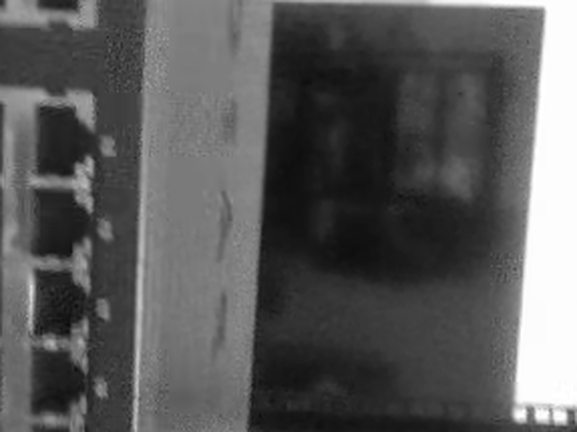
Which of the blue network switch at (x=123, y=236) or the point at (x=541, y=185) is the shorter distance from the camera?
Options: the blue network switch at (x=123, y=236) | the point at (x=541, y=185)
the blue network switch at (x=123, y=236)
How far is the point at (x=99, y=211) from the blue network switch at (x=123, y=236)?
0.006 m
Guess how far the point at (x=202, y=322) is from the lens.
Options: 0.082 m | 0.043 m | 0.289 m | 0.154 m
0.289 m
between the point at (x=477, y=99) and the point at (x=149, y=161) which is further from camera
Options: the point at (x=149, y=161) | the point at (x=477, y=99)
the point at (x=477, y=99)
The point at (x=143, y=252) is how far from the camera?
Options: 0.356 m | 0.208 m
0.208 m
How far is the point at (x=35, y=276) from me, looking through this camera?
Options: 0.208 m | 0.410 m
0.208 m
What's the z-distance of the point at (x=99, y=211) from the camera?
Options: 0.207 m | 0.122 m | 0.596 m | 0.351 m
0.207 m
